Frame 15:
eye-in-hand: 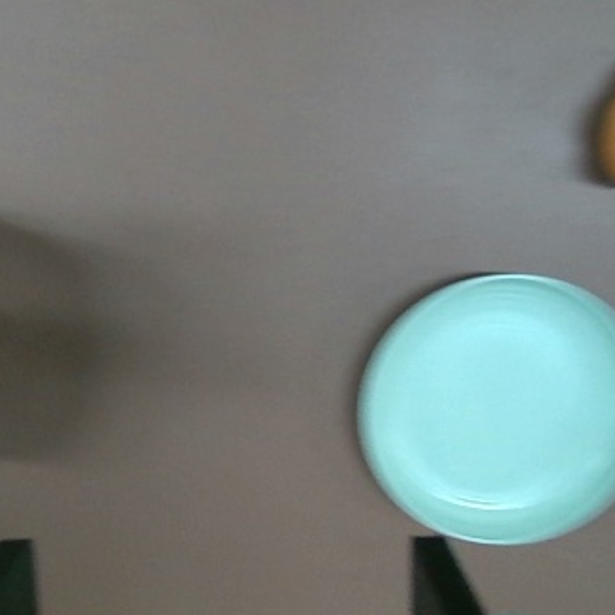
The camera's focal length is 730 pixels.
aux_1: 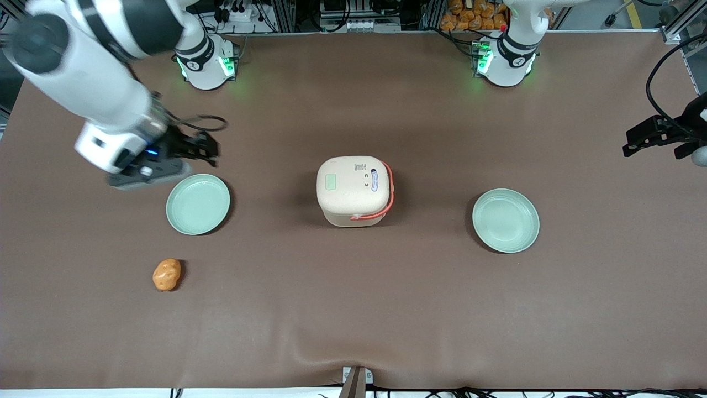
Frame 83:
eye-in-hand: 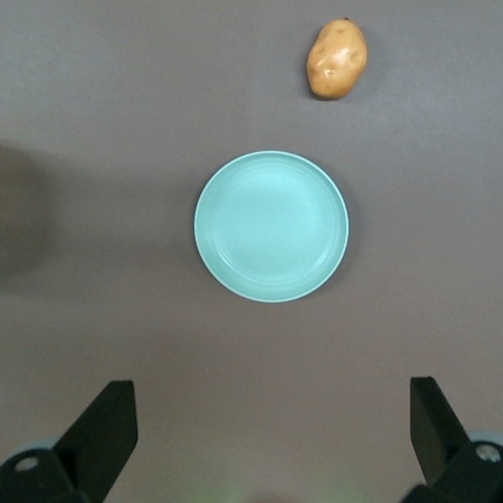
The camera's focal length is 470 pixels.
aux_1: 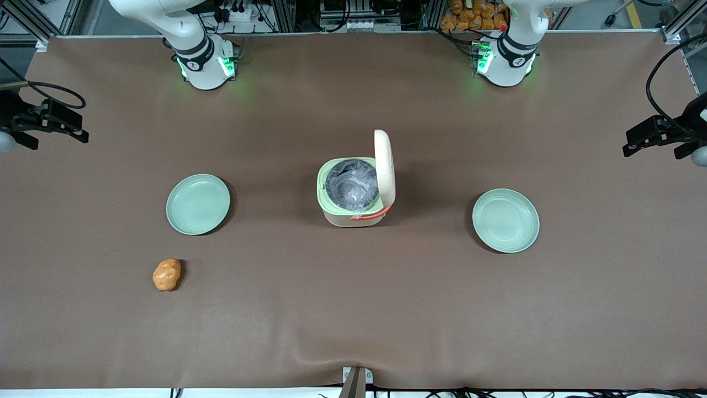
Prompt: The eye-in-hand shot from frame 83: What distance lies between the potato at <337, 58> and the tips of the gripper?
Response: Around 0.440 m.

